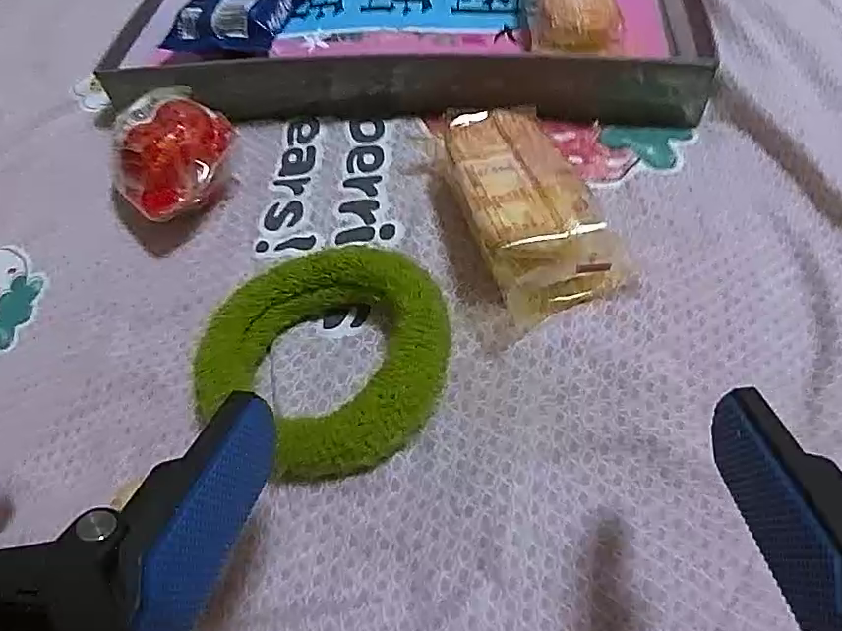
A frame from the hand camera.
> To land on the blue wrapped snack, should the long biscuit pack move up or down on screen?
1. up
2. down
1
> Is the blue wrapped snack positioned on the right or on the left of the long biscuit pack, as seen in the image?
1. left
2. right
1
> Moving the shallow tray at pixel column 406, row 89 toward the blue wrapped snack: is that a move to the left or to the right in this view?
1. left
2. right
1
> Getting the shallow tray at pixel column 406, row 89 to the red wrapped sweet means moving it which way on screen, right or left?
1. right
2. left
2
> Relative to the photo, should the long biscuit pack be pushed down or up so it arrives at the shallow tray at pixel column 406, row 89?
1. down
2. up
2
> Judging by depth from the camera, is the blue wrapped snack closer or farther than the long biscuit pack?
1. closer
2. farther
2
